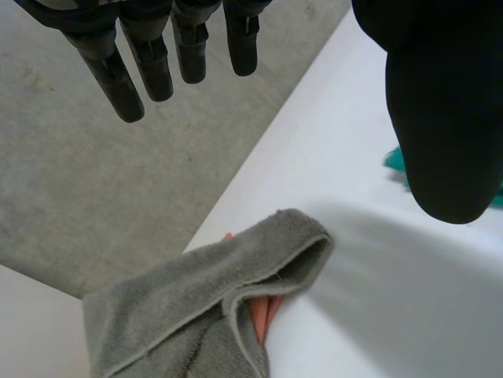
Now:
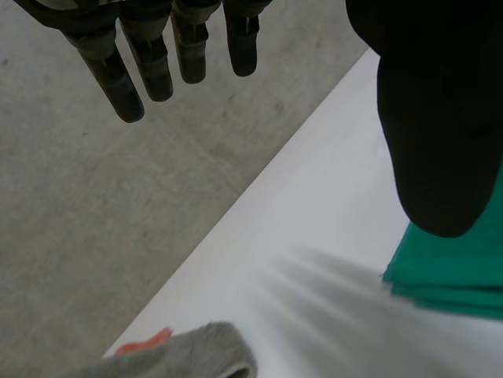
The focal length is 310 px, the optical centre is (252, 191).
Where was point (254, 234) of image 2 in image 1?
[303, 138]
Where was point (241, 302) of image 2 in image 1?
[303, 196]
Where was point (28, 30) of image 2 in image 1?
out of view
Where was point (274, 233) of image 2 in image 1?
[326, 130]
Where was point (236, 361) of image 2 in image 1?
[312, 235]
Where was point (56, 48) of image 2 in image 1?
out of view
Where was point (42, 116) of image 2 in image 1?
[72, 47]
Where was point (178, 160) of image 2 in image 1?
[212, 80]
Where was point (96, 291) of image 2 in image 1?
[153, 216]
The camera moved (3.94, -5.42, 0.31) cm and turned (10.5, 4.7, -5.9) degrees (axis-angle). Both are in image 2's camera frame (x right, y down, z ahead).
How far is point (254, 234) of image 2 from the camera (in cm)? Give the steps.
In image 1: (303, 138)
Lens distortion: small
Corrected for the turn = (303, 138) rotated by (-10.5, -4.7, 5.9) degrees = (279, 200)
Disparity in y = 200 - 234 = -34 px
Pixels from centre = 200 - 191 = 9 px
Depth = (focal length * move down - pixels from centre * move ahead) / disparity = (310 * (-5.42) - 9 * 0.31) / (-34) = (-1680.2 - 2.79) / (-34) = -1682.99 / (-34) = 49.5 cm
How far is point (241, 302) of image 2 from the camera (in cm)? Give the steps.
In image 1: (303, 196)
Lens distortion: small
Corrected for the turn = (303, 196) rotated by (-10.5, -4.7, 5.9) degrees = (274, 257)
Disparity in y = 257 - 302 = -45 px
Pixels from centre = 257 - 191 = 66 px
Depth = (focal length * move down - pixels from centre * move ahead) / disparity = (310 * (-5.42) - 66 * 0.31) / (-45) = (-1680.2 - 20.46) / (-45) = -1700.66 / (-45) = 37.8 cm
